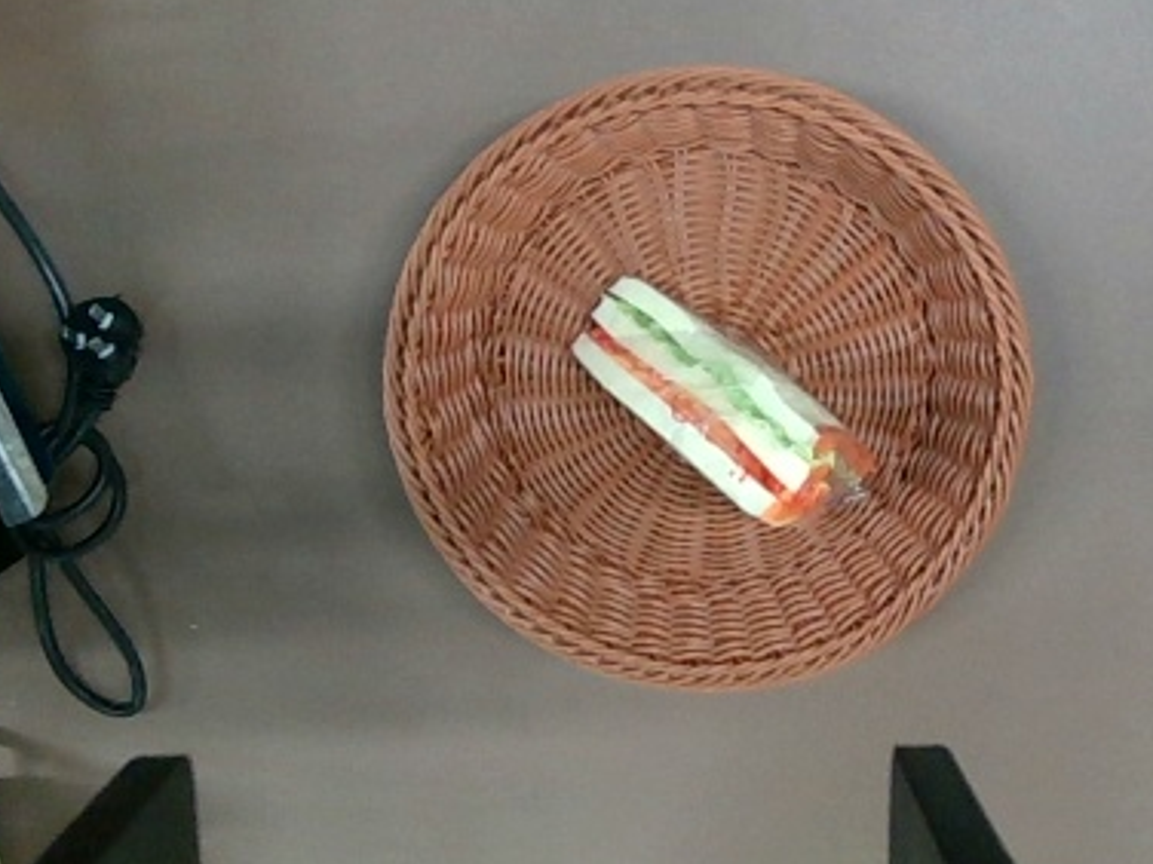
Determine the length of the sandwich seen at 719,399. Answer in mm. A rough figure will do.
Around 139 mm, longest side.
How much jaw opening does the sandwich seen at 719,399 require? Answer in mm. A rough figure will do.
Roughly 52 mm.
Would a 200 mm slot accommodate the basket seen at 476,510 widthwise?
No
